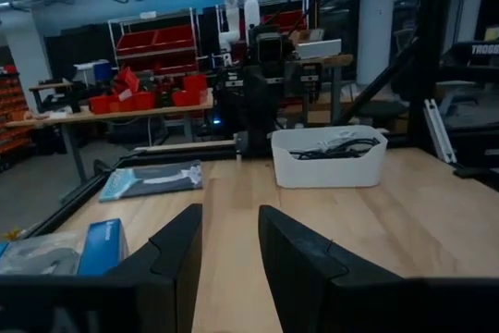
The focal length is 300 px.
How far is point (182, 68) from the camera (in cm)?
462.6
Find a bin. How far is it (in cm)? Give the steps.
Position in the image: (327, 165)
Endpoints: (273, 157), (385, 155)
Span in pixels = √((385 - 273)² + (157 - 155)²) = 112 px
Actual span ≈ 19.1 cm
Distance from the camera = focal length · actual span / span in pixels = 300 · 19.1 / 112 = 51.2 cm
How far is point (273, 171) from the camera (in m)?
0.67
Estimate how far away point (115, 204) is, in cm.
60.6
